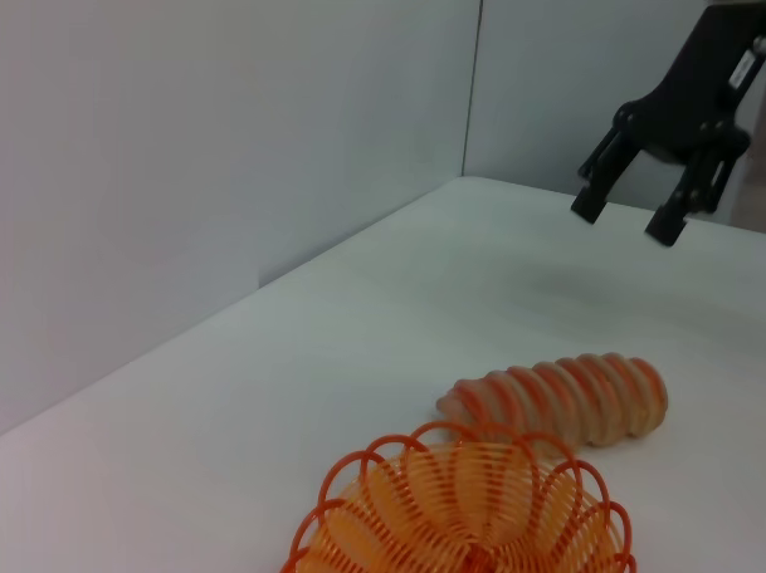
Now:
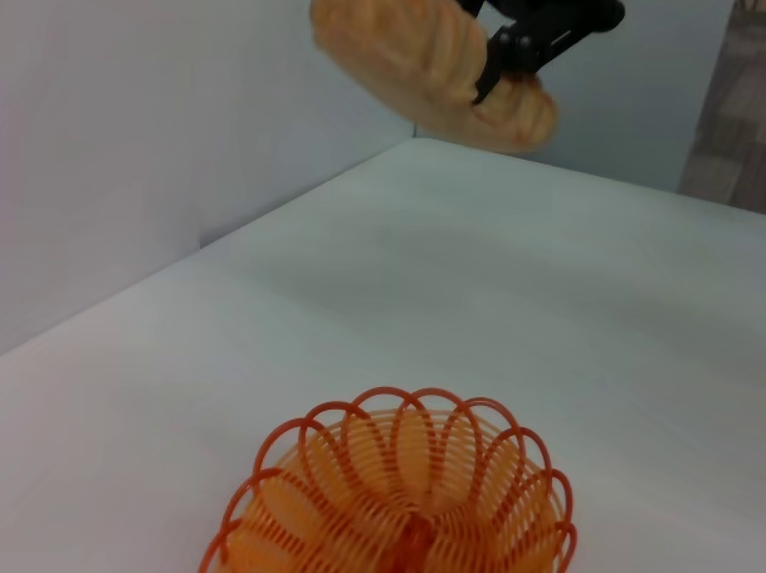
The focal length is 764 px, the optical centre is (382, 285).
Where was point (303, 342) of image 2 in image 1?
[360, 377]
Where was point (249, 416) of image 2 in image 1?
[311, 449]
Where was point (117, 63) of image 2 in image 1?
[185, 116]
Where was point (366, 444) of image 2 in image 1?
[425, 476]
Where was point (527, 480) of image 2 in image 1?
[585, 513]
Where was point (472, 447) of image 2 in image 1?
[529, 480]
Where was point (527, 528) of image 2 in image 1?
[586, 560]
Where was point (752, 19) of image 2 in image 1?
out of view
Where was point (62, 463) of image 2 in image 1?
[136, 494]
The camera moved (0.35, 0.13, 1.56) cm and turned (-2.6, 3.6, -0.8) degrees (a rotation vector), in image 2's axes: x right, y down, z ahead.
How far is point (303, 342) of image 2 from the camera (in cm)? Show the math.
In image 1: (360, 377)
Lens distortion: small
Without the rotation = (360, 377) rotated by (2.6, -3.6, 0.8) degrees = (311, 342)
Shift in x = 311 - 303 = 8 px, too small to triangulate
Estimated depth: about 49.0 cm
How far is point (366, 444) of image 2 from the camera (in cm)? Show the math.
In image 1: (425, 476)
Lens distortion: small
Without the rotation = (425, 476) rotated by (2.6, -3.6, 0.8) degrees = (374, 440)
Shift in x = 374 - 366 = 8 px, too small to triangulate
Estimated depth: about 35.1 cm
